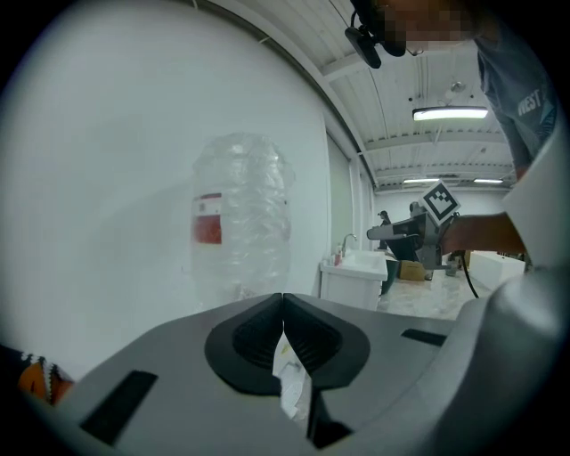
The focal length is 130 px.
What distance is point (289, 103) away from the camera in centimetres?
79.4

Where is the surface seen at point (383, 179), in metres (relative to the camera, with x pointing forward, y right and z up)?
(3.481, 3.104, 1.501)

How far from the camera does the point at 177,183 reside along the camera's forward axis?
0.359m

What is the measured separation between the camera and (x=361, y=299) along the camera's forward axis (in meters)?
0.852

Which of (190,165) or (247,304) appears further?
(190,165)

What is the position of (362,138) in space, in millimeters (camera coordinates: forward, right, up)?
(2034, 1472, 1674)

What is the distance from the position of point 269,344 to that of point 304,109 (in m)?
1.437

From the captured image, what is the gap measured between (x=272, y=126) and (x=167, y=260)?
2.700 ft

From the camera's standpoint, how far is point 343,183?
1.990 m

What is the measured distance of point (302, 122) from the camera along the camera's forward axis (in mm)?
915

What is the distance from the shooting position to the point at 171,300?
0.325m

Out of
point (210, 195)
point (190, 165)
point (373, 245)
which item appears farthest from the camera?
point (373, 245)

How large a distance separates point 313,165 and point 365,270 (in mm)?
890

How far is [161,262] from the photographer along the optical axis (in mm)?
319

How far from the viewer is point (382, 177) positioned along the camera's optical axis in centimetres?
324.4

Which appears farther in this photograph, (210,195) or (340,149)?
(340,149)

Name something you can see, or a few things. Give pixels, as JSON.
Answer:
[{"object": "clear water bottle", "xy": [241, 222]}]

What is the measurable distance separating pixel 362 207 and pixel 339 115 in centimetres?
163.9
